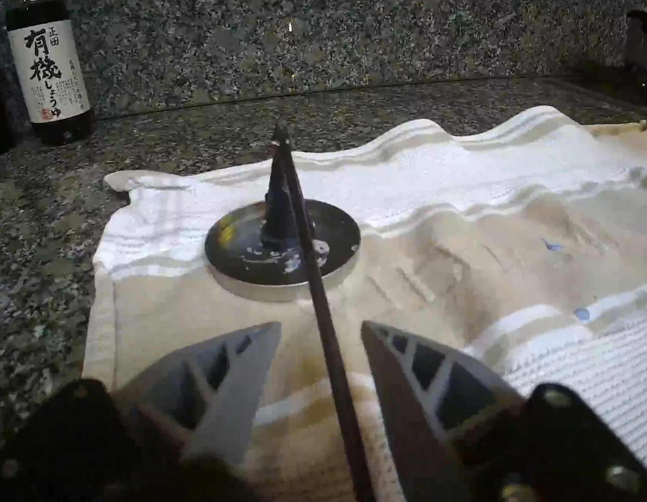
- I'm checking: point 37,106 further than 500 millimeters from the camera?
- No
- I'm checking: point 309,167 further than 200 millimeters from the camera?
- Yes
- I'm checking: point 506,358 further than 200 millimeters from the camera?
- No
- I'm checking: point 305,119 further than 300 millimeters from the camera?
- Yes
